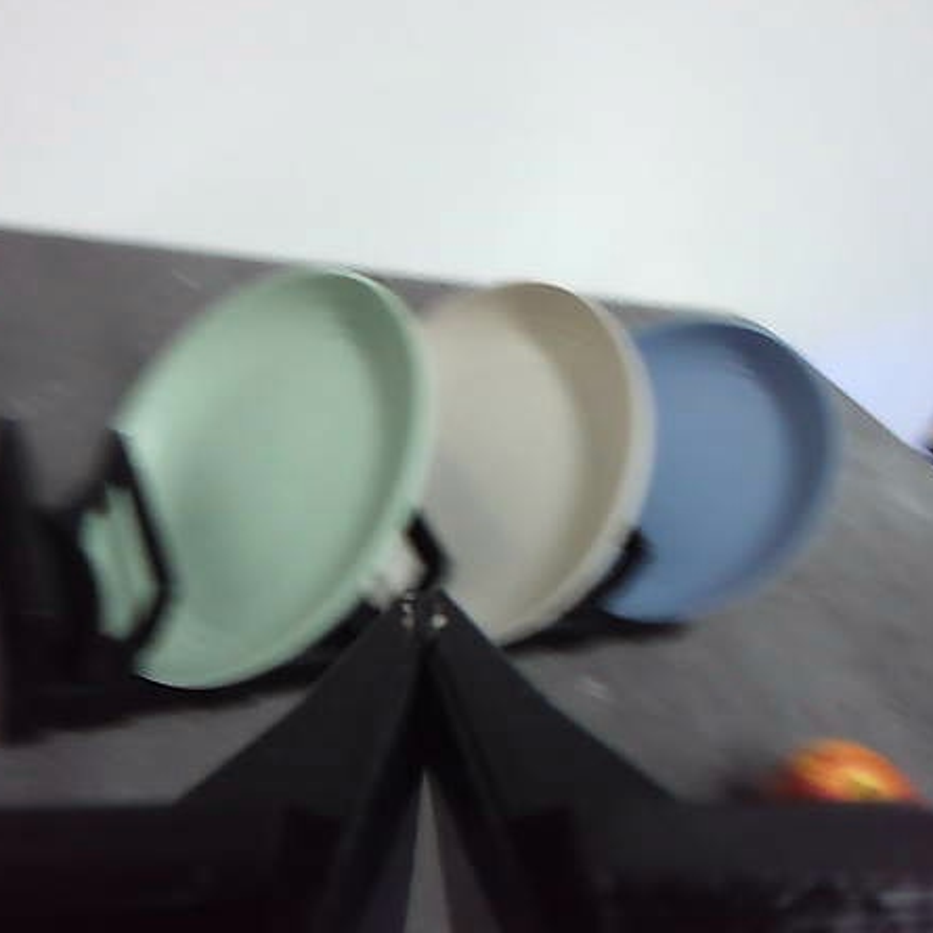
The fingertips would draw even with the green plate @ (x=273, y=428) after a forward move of 32.9 cm.
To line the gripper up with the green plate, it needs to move 7.3 cm left.
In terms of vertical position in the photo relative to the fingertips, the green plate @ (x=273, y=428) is further up.
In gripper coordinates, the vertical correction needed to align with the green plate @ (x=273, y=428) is 9.0 cm down.
